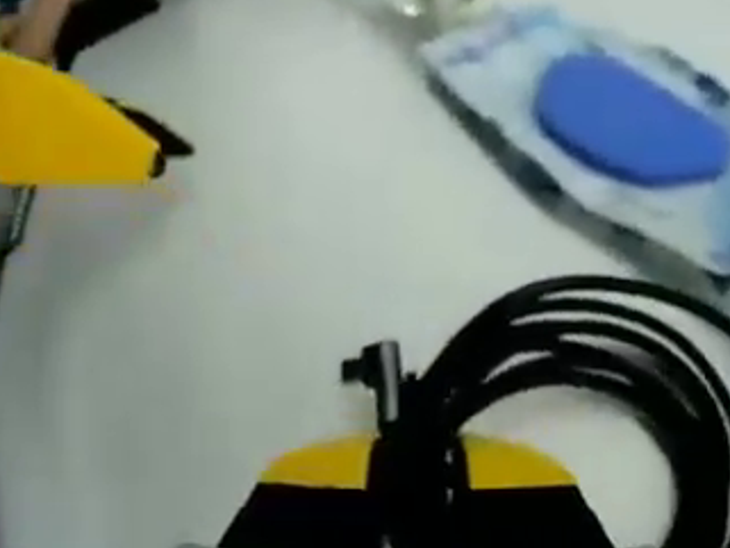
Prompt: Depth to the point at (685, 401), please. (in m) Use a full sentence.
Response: The estimated depth of the point at (685, 401) from the camera is 0.123 m.

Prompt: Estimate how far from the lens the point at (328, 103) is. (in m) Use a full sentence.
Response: Seen from the camera, the point at (328, 103) lies at a depth of 0.268 m.

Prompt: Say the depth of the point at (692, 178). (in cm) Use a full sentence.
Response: Along the camera's viewing axis, the point at (692, 178) is 16.2 cm out.

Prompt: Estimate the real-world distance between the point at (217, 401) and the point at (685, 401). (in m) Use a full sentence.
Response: distance from the point at (217, 401) to the point at (685, 401) is roughly 0.159 m

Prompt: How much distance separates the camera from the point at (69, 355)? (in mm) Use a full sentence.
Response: The distance between the lens and the point at (69, 355) is 199 mm.

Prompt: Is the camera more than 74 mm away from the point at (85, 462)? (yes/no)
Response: yes

